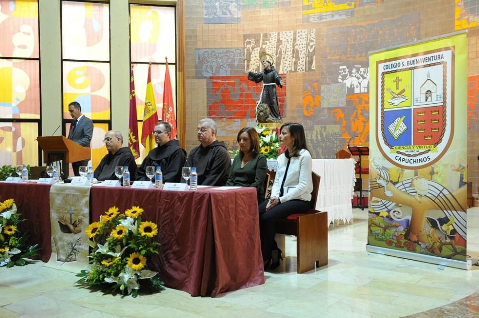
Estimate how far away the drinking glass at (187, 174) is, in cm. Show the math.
Endpoints: (189, 166), (185, 183)
Physical span ≈ 12.6 cm
Apparent span = sqrt((189 - 185)^2 + (183 - 166)^2) = 17 px
Focal length ≈ 450 px
Distance from the camera = focal length * physical span / apparent span = 450 * 12.6 / 17 = 333.5 cm
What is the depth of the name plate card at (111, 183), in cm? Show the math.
Endpoints: (101, 183), (120, 183)
Physical span ≈ 15.8 cm
Apparent span = 120 - 101 = 19 px
Distance from the camera = focal length * physical span / apparent span = 450 * 15.8 / 19 = 374.2 cm
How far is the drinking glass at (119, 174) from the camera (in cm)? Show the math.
Endpoints: (121, 166), (120, 185)
Physical span ≈ 16.0 cm
Apparent span = sqrt((121 - 120)^2 + (185 - 166)^2) = 19 px
Distance from the camera = focal length * physical span / apparent span = 450 * 16.0 / 19 = 378.9 cm
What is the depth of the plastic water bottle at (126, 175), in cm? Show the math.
Endpoints: (126, 166), (126, 186)
Physical span ≈ 17.2 cm
Apparent span = 186 - 166 = 20 px
Distance from the camera = focal length * physical span / apparent span = 450 * 17.2 / 20 = 387.0 cm
